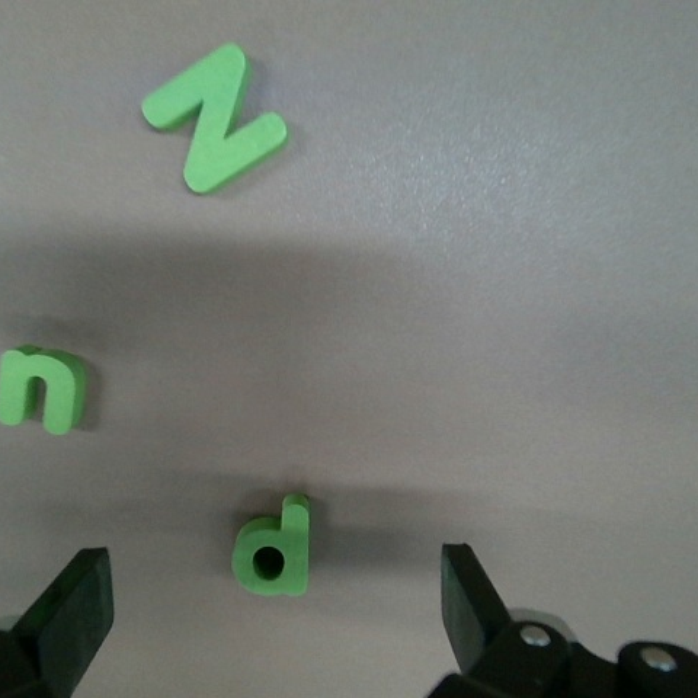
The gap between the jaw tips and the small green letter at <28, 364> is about 92 mm.
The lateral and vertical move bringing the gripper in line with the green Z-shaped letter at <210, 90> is 17 mm left and 130 mm up.
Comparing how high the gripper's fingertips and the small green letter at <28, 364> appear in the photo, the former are lower.
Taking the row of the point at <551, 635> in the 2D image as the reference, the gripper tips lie above it.
